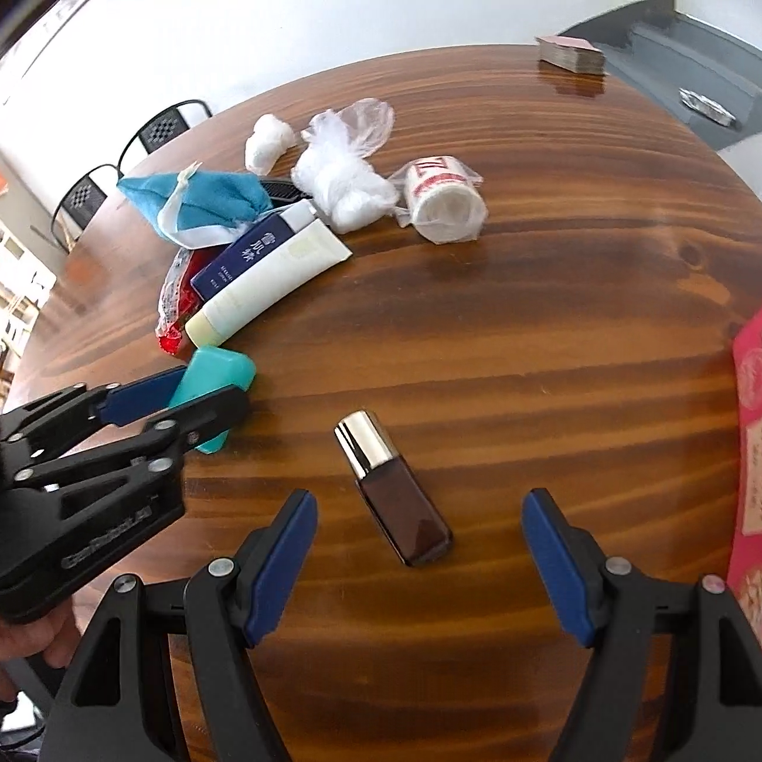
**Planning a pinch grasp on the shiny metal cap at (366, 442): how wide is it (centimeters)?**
1.6

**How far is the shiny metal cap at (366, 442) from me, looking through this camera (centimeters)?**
12.9

